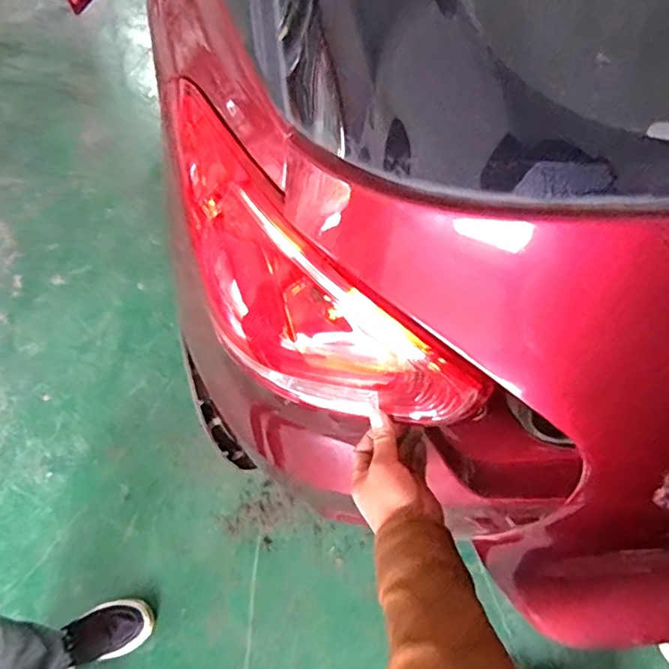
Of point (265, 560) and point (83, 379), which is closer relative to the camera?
point (265, 560)

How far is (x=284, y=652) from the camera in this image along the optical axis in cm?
124.7

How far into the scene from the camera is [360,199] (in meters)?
0.382

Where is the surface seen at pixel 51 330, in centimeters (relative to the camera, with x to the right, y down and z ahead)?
(-83.7, -1.2, 166.8)

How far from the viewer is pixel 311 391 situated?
63.7cm

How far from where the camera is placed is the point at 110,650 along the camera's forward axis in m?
1.267

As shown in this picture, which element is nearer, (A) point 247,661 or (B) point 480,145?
(B) point 480,145

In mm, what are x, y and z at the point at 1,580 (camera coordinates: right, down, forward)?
(-800, 591, 1358)

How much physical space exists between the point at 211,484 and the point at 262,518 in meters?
0.166

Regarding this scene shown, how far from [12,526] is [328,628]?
0.835 meters

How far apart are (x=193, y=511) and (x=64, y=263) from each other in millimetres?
934

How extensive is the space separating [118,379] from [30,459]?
0.992 feet

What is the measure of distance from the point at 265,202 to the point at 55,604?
4.001ft

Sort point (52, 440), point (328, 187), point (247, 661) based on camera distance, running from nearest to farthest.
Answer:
point (328, 187) → point (247, 661) → point (52, 440)

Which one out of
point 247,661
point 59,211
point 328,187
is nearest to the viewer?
point 328,187

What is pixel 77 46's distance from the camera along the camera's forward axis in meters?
2.306

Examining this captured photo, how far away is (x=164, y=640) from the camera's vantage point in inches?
49.49

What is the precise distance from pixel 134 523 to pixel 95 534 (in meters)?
0.111

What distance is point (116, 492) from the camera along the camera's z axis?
1439mm

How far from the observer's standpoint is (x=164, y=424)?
5.017 ft

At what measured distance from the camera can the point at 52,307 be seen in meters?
1.688

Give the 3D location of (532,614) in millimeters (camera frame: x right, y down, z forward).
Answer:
(189, 267, 538)

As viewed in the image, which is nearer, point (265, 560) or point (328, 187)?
point (328, 187)
